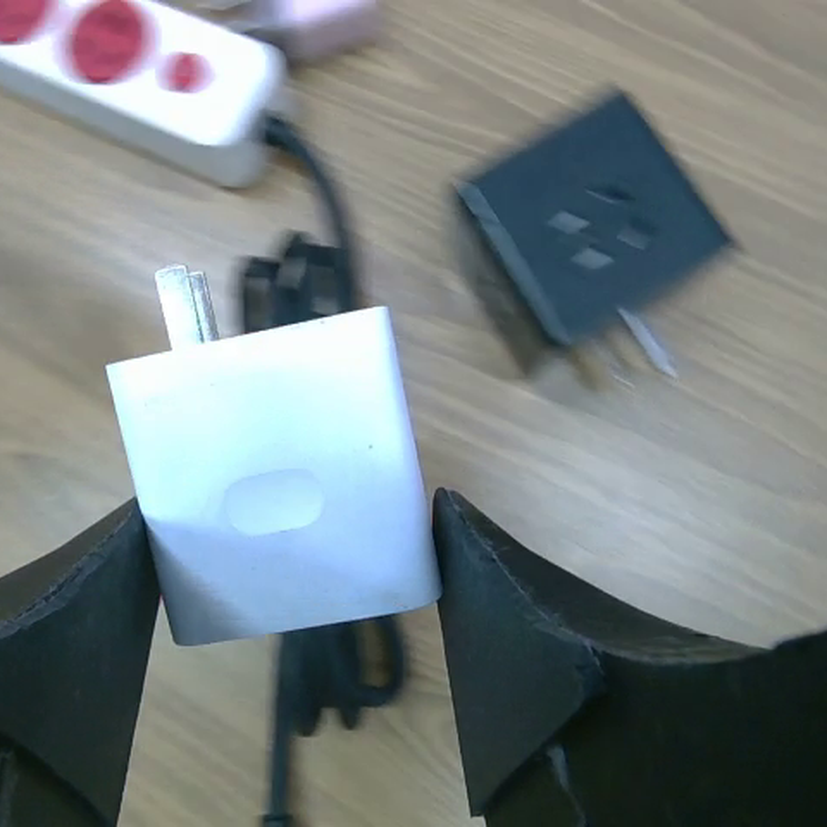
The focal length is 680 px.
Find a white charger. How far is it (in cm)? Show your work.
Pixel: (269, 440)
Opposite edges: (132, 470), (409, 416)
Size in pixels = sqrt((409 - 132)^2 + (470 - 416)^2) = 282 px
Real size ≈ 5.1 cm
Distance from the camera = focal length * real size / size in pixels = 680 * 5.1 / 282 = 12.3 cm
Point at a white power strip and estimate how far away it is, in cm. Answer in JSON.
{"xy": [173, 85], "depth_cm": 24.6}
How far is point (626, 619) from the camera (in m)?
0.078
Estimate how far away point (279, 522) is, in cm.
12.3
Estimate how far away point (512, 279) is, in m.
0.191
